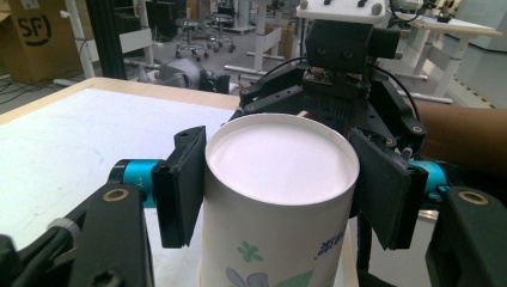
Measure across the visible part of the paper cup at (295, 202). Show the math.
True size ≈ 4.9 cm
Endpoints: (204, 198), (349, 205)
Size in the image = √((349 − 204)² + (205 − 198)²) = 145 px
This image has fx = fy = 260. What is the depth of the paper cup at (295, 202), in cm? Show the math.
Distance from the camera = focal length × true size ÷ size in the image = 260 × 4.9 ÷ 145 = 8.8 cm
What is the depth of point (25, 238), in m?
0.238
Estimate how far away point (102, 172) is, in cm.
32.1
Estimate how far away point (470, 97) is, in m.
2.655
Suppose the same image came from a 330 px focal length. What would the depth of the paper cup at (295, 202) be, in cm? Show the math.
Distance from the camera = focal length × true size ÷ size in the image = 330 × 4.9 ÷ 145 = 11.2 cm
